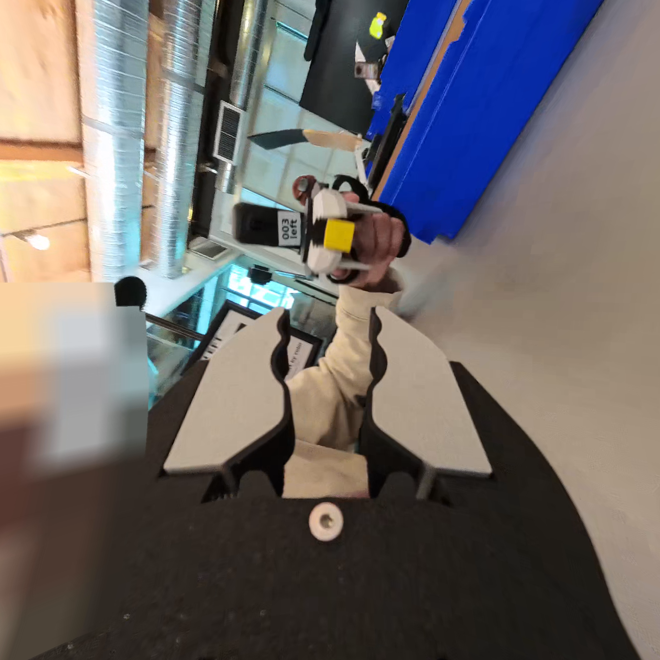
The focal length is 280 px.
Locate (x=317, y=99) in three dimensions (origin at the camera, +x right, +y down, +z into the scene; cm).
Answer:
(-15.1, -270.9, 325.0)

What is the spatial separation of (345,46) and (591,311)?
163.32 inches

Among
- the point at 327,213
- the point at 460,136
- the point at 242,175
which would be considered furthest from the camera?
the point at 242,175

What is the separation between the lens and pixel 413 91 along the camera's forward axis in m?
0.74

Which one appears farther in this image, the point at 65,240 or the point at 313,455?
the point at 65,240

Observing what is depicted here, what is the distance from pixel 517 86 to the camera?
11.78 inches

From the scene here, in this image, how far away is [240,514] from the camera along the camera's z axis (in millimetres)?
50

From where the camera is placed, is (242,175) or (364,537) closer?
(364,537)

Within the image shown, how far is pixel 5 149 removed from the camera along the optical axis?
206.1 cm

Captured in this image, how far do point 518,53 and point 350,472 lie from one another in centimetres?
53.7

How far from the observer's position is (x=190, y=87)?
2701 millimetres

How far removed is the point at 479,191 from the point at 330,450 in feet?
1.39

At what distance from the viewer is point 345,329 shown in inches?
17.87

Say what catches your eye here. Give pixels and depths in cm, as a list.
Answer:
- yellow cube [339,234]: 21.0 cm
- blue box [482,125]: 31.5 cm

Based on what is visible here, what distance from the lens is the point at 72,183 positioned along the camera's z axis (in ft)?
8.93

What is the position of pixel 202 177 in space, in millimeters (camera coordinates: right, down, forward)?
(-2044, -2441, 4444)

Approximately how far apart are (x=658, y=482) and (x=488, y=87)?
37.4cm

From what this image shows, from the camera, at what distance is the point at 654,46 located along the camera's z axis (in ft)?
0.64
